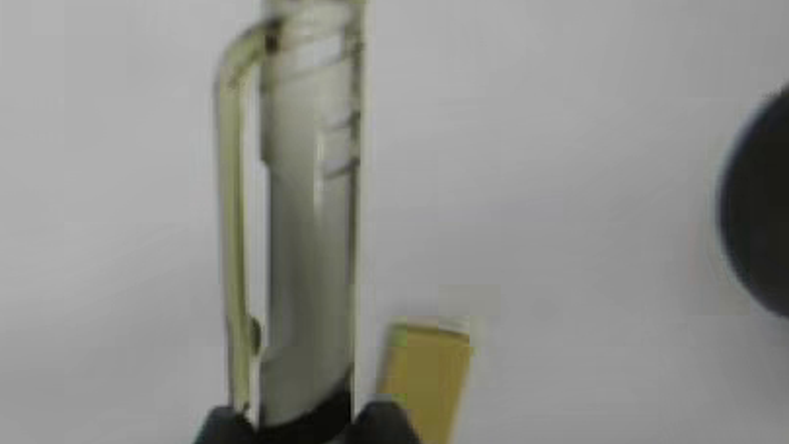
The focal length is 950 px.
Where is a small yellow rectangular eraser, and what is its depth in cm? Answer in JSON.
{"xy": [427, 359], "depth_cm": 26.0}
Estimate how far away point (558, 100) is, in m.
0.256
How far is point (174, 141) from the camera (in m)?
0.255
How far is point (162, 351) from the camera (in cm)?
26.6
